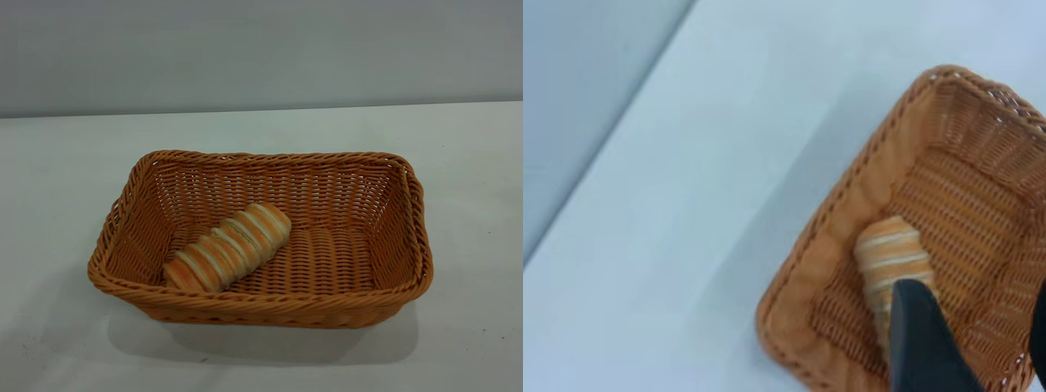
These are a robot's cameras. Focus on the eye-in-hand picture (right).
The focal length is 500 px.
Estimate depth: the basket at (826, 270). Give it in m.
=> 0.470 m
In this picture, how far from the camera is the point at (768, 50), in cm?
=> 57.0 cm
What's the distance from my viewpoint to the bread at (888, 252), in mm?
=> 454 mm
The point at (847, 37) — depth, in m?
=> 0.564 m
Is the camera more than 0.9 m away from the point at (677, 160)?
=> No
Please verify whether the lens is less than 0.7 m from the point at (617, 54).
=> Yes
